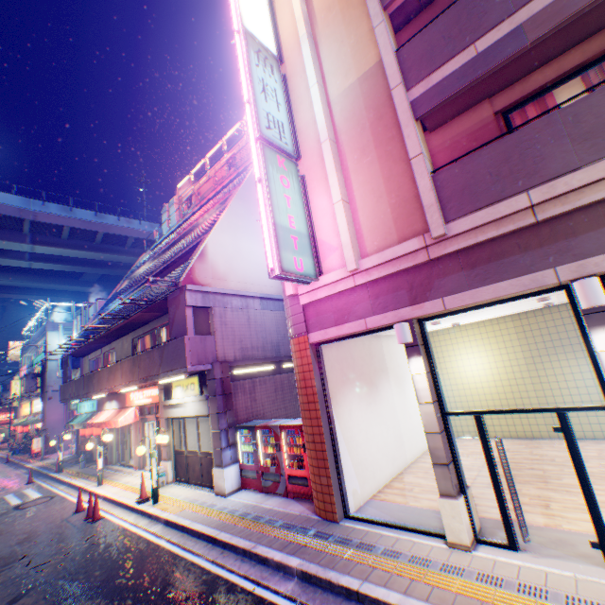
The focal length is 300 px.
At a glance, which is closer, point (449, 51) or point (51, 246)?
point (449, 51)

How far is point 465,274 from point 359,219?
2.73 m

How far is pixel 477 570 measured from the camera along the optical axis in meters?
4.88

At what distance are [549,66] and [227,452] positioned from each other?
43.1 feet

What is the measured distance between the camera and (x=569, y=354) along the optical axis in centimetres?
1023

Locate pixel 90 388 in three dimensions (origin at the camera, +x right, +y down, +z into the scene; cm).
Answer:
(-1203, 485, 1714)

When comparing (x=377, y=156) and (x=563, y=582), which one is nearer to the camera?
(x=563, y=582)

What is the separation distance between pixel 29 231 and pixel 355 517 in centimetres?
4521

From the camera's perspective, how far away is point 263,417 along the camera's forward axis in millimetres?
12062

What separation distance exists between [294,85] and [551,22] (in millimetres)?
6264

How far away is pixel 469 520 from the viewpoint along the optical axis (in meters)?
5.66

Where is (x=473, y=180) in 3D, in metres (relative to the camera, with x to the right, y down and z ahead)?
(3.12, -2.24, 5.54)

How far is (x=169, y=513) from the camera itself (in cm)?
929

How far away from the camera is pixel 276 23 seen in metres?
9.80

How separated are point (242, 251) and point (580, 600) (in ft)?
43.1

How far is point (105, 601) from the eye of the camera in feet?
19.6

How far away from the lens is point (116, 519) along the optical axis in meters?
10.1

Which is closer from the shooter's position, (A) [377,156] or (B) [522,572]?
(B) [522,572]

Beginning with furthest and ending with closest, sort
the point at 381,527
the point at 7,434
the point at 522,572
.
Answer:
1. the point at 7,434
2. the point at 381,527
3. the point at 522,572

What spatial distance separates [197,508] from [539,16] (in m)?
14.0

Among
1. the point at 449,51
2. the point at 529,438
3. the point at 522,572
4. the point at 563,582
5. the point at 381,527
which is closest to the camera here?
the point at 563,582

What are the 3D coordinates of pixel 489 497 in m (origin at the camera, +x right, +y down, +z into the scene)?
(4.39, 4.59, 7.11)

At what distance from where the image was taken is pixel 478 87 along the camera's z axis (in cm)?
631
